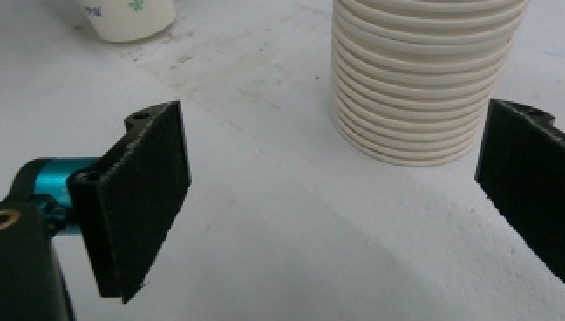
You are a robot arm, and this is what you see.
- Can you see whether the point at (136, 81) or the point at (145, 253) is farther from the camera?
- the point at (136, 81)
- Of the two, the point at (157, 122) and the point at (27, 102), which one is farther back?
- the point at (27, 102)
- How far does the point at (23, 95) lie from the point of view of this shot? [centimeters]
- 21.9 centimetres
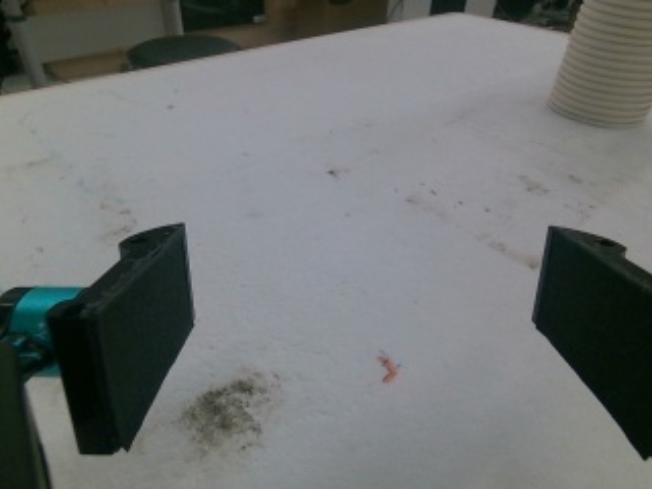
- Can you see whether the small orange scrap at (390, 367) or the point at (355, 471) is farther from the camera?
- the small orange scrap at (390, 367)
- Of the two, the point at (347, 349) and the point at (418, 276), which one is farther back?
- the point at (418, 276)
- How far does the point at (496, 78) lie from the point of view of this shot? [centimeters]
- 43.7 centimetres
